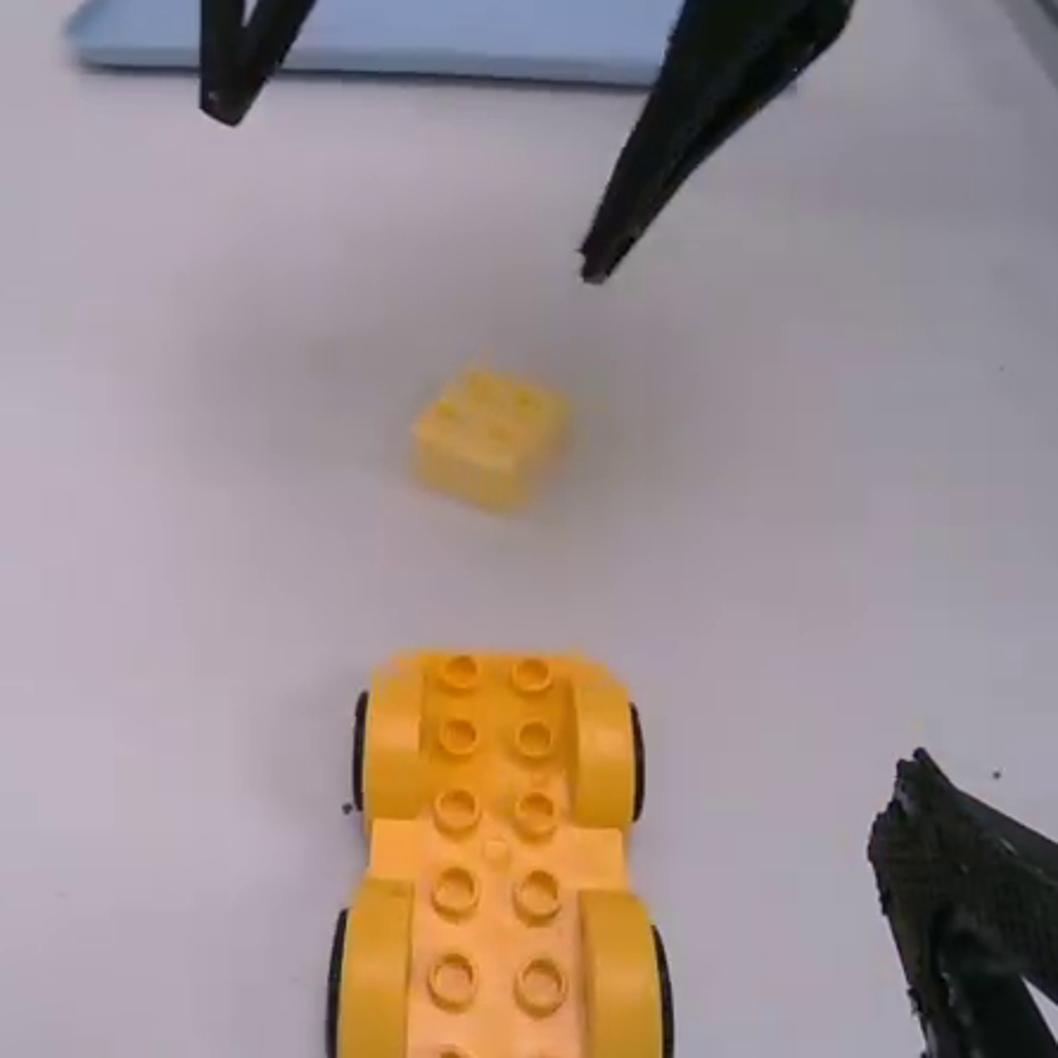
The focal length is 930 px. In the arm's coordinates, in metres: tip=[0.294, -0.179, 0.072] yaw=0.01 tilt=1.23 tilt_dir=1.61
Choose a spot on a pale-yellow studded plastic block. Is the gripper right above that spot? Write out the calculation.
Pale-yellow studded plastic block: at (499, 938)
Where the gripper would land: (450, 1052)
Offset right in the picture: about 0.009 m
Offset up in the picture: about 0.019 m
Picture right, in the arm's axes = (cos(yaw), sin(yaw)) = (cos(0.01), sin(0.01)) = (1.000, 0.010)
Picture up, in the arm's axes = (-sin(yaw), cos(yaw)) = (-0.010, 1.000)
Move = offset right * picture right + offset up * picture up = 0.009 * (1.000, 0.010) + 0.019 * (-0.010, 1.000) = (0.009, 0.019) m
Goal = tip + move = (0.294, -0.179) + (0.009, 0.019) = (0.303, -0.160) m
Length of the move = sqrt(0.009^2 + 0.019^2) = 0.021 m
Lined up (within 0.02 m)? 0.021 >= 0.02, so no
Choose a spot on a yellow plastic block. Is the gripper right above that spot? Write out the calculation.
Yellow plastic block: at (492, 430)
Where the gripper would land: (450, 1052)
Offset right in the picture: about 0.018 m
Offset up in the picture: about 0.154 m
Picture right, in the arm's axes = (cos(yaw), sin(yaw)) = (cos(0.01), sin(0.01)) = (1.000, 0.010)
Picture up, in the arm's axes = (-sin(yaw), cos(yaw)) = (-0.010, 1.000)
Move = offset right * picture right + offset up * picture up = 0.018 * (1.000, 0.010) + 0.154 * (-0.010, 1.000) = (0.016, 0.154) m
Goal = tip + move = (0.294, -0.179) + (0.016, 0.154) = (0.310, -0.025) m
Length of the move = sqrt(0.016^2 + 0.154^2) = 0.155 m
Lined up (within 0.02 m)? 0.155 >= 0.02, so no
